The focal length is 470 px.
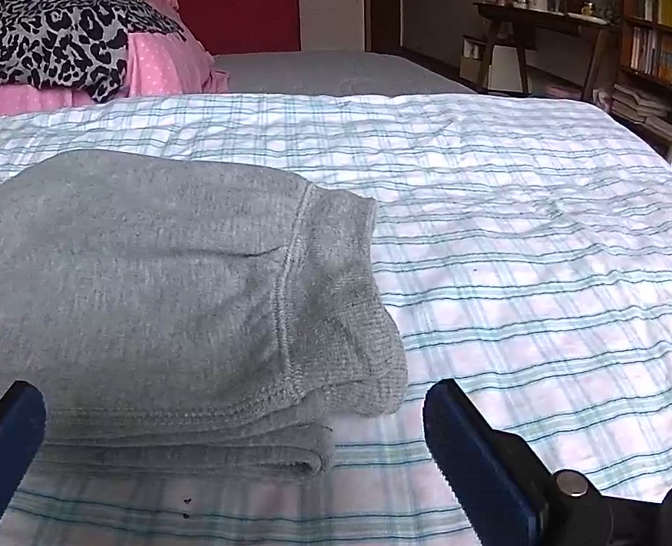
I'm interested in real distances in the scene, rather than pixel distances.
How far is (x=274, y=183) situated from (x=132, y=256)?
0.092m

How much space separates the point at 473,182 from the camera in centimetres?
43.7

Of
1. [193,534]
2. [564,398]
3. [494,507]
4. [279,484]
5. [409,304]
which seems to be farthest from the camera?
[409,304]

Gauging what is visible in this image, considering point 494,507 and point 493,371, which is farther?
point 493,371

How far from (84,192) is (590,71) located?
252.0cm

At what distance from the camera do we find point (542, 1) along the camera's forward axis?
236.8 cm

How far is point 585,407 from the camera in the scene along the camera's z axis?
0.202 meters

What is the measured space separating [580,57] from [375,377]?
3.046 metres

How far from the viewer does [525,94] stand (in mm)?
3088

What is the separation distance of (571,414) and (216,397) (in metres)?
0.164

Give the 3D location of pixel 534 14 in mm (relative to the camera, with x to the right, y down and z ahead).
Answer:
(1299, -1506, 2386)

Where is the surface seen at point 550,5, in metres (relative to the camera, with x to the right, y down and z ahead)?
(1.437, -1.591, 2.393)

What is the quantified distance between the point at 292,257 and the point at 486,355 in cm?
11.3

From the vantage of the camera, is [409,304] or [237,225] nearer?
[237,225]

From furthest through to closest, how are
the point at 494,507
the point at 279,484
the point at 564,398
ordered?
the point at 564,398
the point at 279,484
the point at 494,507

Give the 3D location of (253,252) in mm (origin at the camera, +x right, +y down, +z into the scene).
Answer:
(-39, -10, 225)

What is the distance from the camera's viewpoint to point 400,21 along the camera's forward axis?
4946 mm

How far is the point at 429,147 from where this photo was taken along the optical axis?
0.488m

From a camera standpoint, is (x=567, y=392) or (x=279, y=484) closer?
(x=279, y=484)

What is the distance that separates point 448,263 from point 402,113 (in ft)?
1.022

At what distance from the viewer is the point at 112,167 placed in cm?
28.1

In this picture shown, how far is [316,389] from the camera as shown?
0.168m

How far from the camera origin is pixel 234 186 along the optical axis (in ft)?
0.867
